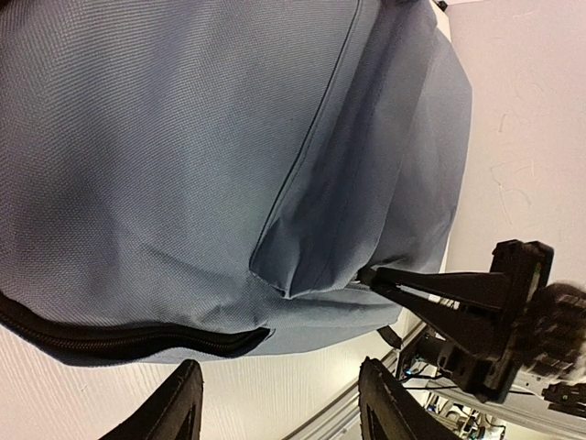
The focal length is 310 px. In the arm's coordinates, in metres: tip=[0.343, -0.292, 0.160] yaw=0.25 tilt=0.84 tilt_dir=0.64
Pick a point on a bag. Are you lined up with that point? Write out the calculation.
Bag: pixel (184, 137)
Going straight down, the gripper lands at: (182, 305)
Gap right in the picture: about 0.001 m
Gap up in the picture: about 0.078 m
Picture right, in the arm's axes = (cos(yaw), sin(yaw)) = (cos(0.25), sin(0.25)) = (0.969, 0.247)
Picture up, in the arm's axes = (-sin(yaw), cos(yaw)) = (-0.247, 0.969)
Move = gap right * picture right + gap up * picture up = 0.001 * (0.969, 0.247) + 0.078 * (-0.247, 0.969) = (-0.018, 0.076) m
New position = tip + move = (0.343, -0.292) + (-0.018, 0.076) = (0.325, -0.216) m
Length of the move = sqrt((-0.018)^2 + 0.076^2) = 0.078 m
Lined up (within 0.02 m)? 0.078 >= 0.02, so no
